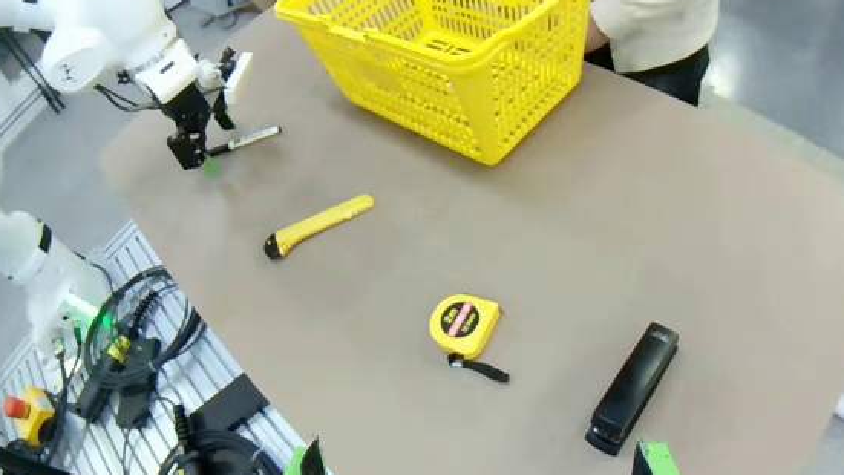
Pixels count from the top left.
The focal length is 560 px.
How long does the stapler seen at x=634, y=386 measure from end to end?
119 millimetres

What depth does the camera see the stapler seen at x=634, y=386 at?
443 millimetres

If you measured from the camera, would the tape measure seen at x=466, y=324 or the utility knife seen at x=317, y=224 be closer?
The tape measure

